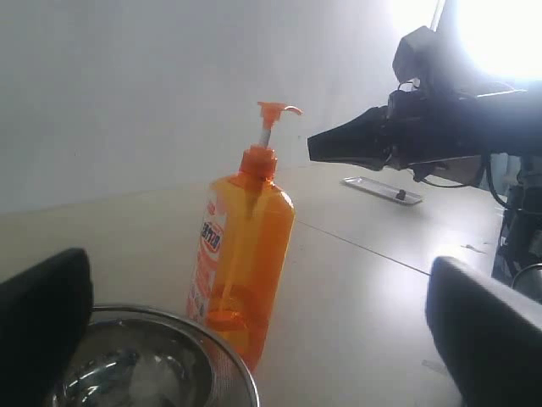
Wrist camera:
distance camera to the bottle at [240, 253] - 36.9 centimetres
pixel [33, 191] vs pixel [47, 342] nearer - pixel [47, 342]
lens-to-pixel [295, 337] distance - 51.9 centimetres
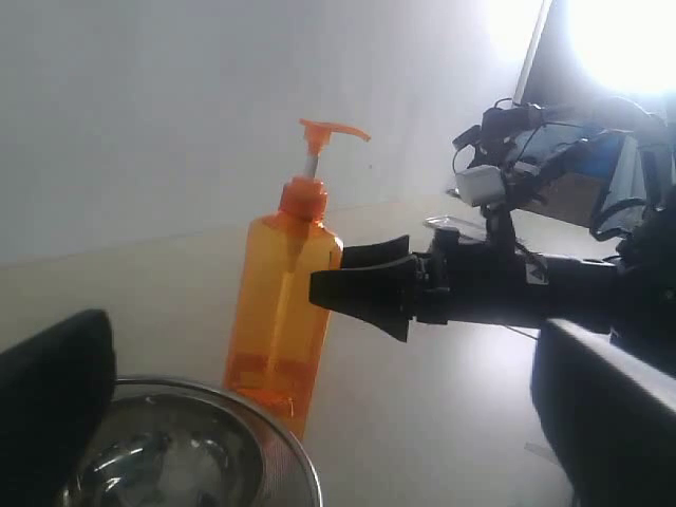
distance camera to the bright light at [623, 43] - 197.4 centimetres
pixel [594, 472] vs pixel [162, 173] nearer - pixel [594, 472]
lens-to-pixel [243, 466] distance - 34.5 centimetres
